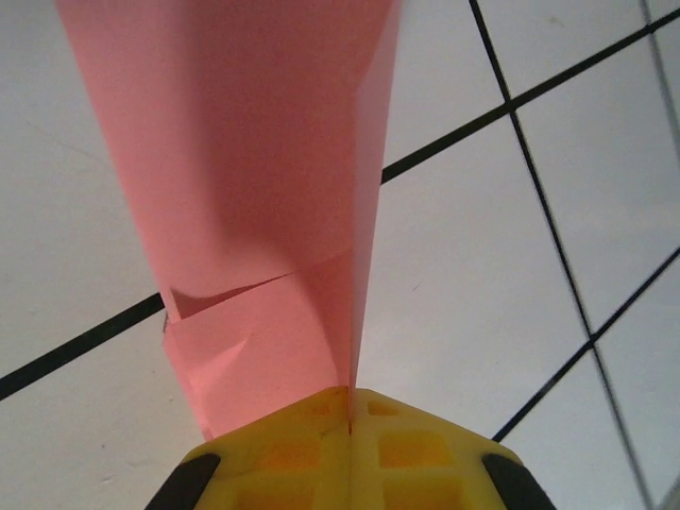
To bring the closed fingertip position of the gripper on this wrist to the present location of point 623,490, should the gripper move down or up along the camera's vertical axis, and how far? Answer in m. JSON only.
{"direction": "down", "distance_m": 0.068}

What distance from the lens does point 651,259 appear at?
189mm

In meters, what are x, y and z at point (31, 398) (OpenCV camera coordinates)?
(-0.063, 0.029, 0.086)

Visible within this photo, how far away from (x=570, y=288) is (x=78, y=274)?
0.539ft

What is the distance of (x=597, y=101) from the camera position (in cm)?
16.9

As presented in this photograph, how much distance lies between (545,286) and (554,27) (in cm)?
9.8

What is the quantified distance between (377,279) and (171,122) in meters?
0.068

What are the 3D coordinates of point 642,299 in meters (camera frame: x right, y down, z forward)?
(0.136, 0.019, 0.186)

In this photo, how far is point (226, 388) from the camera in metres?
0.104

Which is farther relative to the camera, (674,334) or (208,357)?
(674,334)

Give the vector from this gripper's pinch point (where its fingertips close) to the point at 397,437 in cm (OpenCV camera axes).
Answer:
(0.9, -0.4, -2.2)

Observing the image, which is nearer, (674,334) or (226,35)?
(226,35)

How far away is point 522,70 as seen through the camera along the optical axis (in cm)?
14.9

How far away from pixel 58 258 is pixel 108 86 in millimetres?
38

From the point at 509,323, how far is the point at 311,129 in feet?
0.317

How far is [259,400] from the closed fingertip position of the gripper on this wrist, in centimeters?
2.6

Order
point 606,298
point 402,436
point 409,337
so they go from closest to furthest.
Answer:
point 402,436
point 409,337
point 606,298

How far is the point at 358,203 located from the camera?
118mm

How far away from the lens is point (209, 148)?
97 millimetres

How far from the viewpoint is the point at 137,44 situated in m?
0.090

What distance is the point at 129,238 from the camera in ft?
0.306

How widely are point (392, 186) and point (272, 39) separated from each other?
0.167 feet

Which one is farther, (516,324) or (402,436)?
(516,324)

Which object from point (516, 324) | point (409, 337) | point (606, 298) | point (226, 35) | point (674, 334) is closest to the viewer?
point (226, 35)

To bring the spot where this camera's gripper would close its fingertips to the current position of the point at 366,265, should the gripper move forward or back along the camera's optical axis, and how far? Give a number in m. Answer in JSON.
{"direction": "forward", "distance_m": 0.028}

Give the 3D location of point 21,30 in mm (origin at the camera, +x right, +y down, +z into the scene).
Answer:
(-64, -46, 84)

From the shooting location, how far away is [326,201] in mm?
113
